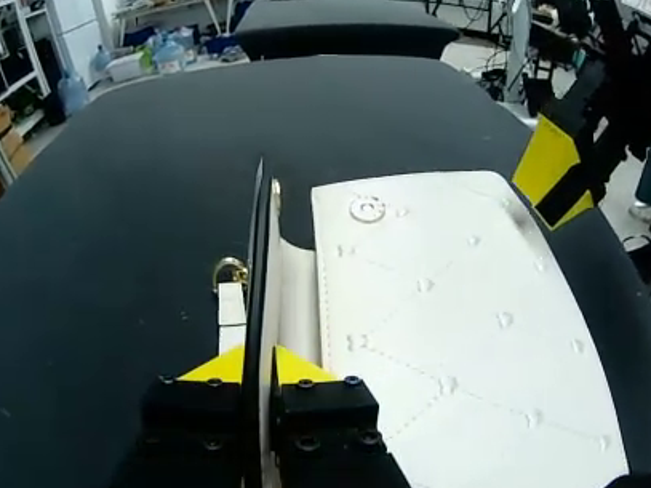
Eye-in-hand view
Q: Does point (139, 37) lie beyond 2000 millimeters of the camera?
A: yes
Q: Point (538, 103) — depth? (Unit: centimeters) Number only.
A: 145.6
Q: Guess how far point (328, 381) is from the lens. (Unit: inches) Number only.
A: 3.7
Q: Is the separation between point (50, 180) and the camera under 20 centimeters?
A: no
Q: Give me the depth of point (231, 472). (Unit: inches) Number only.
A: 2.5
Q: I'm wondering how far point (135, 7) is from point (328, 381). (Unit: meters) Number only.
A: 5.508
